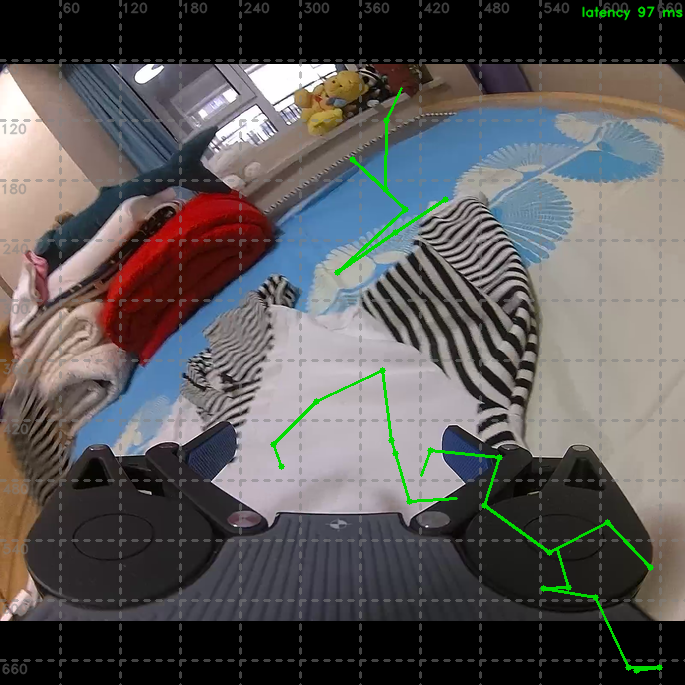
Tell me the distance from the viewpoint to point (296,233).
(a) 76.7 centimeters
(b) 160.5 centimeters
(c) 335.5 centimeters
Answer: a
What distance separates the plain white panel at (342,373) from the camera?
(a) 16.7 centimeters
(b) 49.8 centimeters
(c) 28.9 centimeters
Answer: c
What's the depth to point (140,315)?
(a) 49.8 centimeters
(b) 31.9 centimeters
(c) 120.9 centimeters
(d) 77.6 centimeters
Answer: d
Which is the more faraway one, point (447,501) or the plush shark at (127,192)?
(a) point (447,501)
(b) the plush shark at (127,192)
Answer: b
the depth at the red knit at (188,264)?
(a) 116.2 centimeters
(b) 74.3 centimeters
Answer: b
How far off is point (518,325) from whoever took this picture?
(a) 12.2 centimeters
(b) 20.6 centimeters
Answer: b
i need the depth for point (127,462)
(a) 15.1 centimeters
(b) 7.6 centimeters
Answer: b
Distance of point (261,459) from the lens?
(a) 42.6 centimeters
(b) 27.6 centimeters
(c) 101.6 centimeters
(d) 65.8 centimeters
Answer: b
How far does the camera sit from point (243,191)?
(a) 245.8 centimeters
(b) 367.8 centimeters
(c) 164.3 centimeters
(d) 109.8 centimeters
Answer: d
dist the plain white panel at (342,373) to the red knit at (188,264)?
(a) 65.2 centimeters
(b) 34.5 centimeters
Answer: a
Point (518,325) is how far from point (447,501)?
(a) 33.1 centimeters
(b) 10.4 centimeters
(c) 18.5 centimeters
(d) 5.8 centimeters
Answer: c
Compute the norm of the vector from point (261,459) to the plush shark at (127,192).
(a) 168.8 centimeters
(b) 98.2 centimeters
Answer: b
